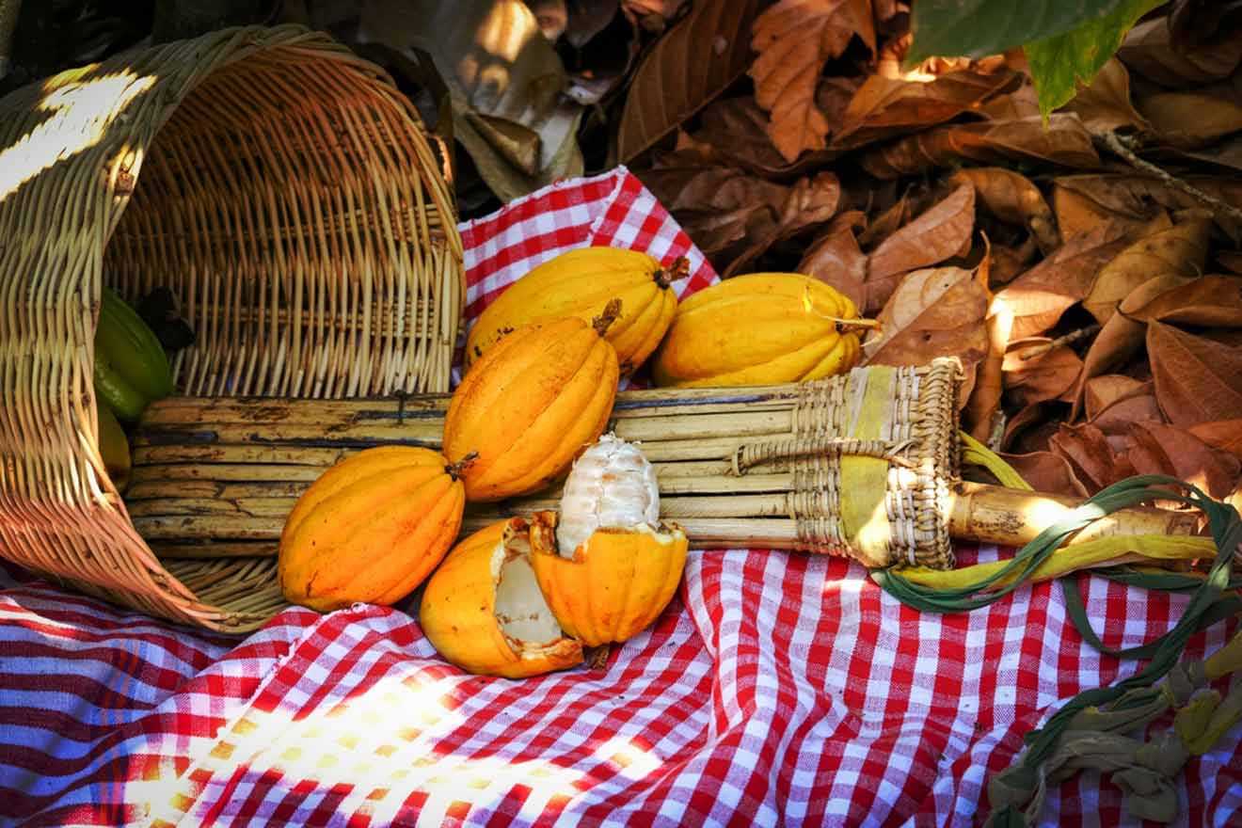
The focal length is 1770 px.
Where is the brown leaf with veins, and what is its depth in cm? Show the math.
Location: (985, 147)
Endpoints: (858, 159), (1090, 136)
Size in the image = sqrt((1090 - 858)^2 + (159 - 136)^2) = 233 px
True size: about 21.1 cm
Distance from the camera = focal length * true size / size in the image = 1770 * 21.1 / 233 = 160.3 cm
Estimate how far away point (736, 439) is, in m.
1.382
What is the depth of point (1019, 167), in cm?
162.3
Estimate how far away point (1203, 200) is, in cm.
149.1
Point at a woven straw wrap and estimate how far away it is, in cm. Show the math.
Location: (870, 465)
Endpoints: (831, 554), (913, 368)
Size in the image = sqrt((913 - 831)^2 + (554 - 368)^2) = 203 px
True size: about 15.1 cm
Distance from the camera = focal length * true size / size in the image = 1770 * 15.1 / 203 = 131.7 cm
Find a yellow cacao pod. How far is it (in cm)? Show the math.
Location: (588, 299)
Endpoints: (481, 314), (684, 275)
Size in the image = sqrt((684 - 481)^2 + (314 - 275)^2) = 207 px
True size: about 16.9 cm
Distance from the camera = focal length * true size / size in the image = 1770 * 16.9 / 207 = 144.5 cm
